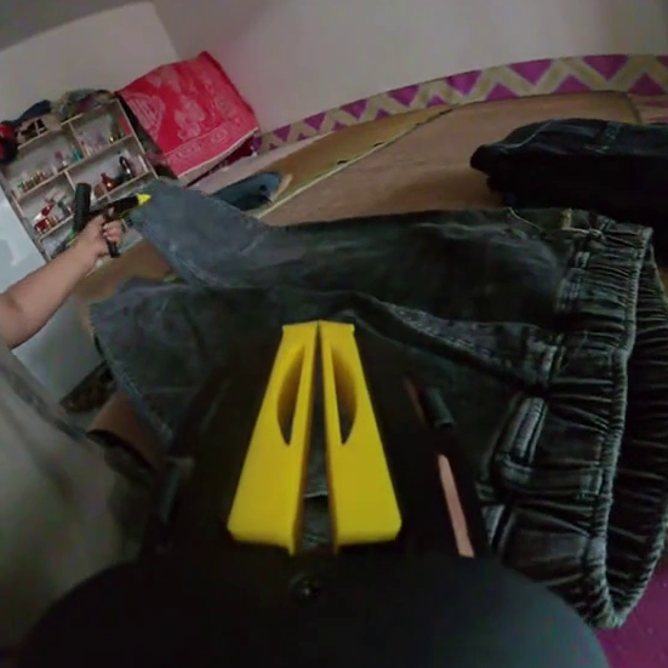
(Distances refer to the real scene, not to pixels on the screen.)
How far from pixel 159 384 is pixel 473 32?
2553 mm

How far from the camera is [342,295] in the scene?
1.469 feet

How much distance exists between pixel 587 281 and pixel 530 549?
0.27 m

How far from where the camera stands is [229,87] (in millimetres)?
2866

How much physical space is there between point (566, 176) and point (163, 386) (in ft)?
2.43

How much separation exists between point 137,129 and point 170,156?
55.8 centimetres

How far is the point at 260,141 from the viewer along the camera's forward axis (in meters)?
3.22

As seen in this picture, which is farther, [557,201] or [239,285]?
[239,285]

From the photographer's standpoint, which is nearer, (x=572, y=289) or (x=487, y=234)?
(x=572, y=289)

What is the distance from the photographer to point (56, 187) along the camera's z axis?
2.40m

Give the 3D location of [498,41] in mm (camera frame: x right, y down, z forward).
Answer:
(1066, -1797, 1525)

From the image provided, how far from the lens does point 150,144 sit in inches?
106.50

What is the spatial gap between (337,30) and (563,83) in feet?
5.52

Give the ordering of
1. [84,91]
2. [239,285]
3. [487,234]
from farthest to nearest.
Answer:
[84,91], [239,285], [487,234]

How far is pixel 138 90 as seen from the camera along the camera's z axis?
2.45 metres

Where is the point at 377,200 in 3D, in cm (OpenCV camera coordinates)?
(11.3, -33.5, 82.5)

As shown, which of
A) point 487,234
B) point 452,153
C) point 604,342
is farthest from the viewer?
point 452,153

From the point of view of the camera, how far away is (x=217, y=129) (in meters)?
2.87

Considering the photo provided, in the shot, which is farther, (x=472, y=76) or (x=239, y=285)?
(x=472, y=76)

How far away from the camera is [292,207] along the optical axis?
102.0 cm

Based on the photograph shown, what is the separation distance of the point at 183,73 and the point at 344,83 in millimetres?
1737

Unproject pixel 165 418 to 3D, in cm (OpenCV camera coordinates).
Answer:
(-24.6, 12.7, 45.8)

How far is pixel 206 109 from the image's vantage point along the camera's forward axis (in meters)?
2.80
